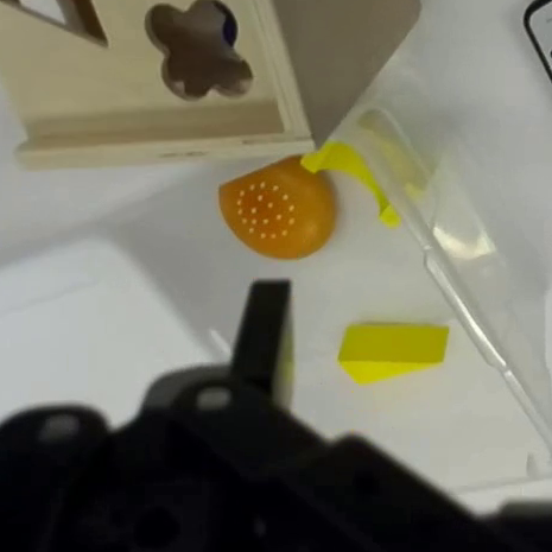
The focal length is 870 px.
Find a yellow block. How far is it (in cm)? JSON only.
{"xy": [394, 350], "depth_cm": 53.1}
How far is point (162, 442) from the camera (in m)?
0.113
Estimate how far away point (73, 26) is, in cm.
33.0
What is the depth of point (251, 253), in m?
0.550
